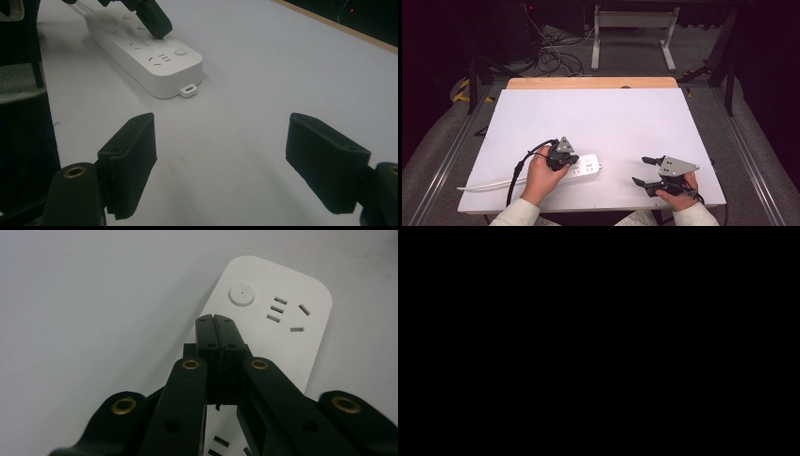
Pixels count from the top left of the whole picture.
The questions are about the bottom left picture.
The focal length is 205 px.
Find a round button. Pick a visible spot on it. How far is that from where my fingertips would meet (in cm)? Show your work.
Where the fingertips would meet: at (208, 334), depth ≈ 10.8 cm
Round button: at (241, 294), depth ≈ 12.3 cm
Forward = object depth − fingertip depth = 12.3 − 10.8 = 1.5 cm
Right of the fingertips ≈ 2.1 cm
Down from the fingertips ≈ -2.5 cm
Distance = √(forward² + right² + down²) = √(1.5² + 2.1² + (-2.5)²) = 3.6 cm
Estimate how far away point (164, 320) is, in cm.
15.4
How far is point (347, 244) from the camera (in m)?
0.174
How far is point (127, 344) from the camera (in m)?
0.148
